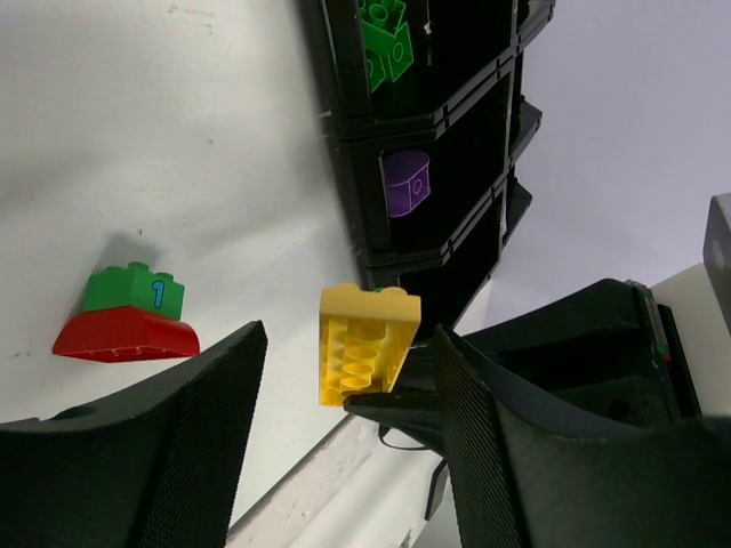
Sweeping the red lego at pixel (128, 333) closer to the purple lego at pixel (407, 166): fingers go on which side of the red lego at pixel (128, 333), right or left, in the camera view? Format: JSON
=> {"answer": "left"}
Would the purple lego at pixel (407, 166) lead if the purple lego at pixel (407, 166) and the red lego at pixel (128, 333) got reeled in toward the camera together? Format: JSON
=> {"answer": "no"}
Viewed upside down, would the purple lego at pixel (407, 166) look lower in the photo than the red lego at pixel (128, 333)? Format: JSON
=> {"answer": "yes"}
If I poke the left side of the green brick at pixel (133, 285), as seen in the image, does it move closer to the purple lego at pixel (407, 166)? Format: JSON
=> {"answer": "yes"}
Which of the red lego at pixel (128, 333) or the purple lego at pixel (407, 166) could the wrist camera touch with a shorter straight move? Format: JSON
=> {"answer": "the red lego"}
